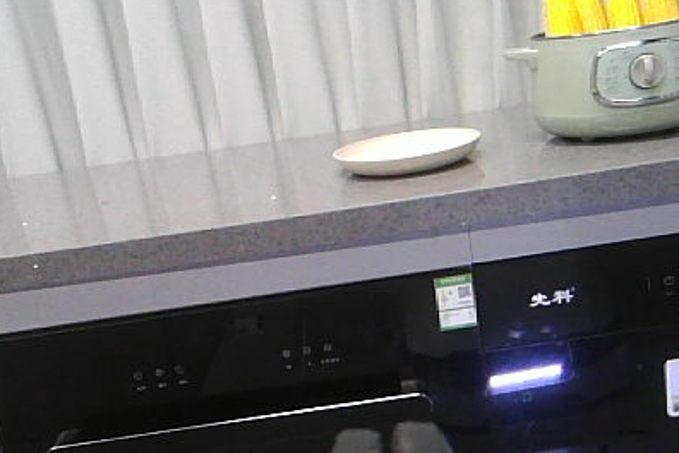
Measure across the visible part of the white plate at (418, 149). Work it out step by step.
True span ≈ 17.2 cm
Edges: (341, 163), (476, 140)
Span in pixels = √((476 - 341)² + (163 - 140)²) = 137 px
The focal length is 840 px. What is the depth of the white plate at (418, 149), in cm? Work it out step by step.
Distance = focal length · true span / span in pixels = 840 · 17.2 / 137 = 105.5 cm
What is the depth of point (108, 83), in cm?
152.8
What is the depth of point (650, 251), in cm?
96.5
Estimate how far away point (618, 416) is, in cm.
102.8
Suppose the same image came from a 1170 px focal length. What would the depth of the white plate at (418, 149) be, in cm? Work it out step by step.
Distance = focal length · true span / span in pixels = 1170 · 17.2 / 137 = 146.9 cm
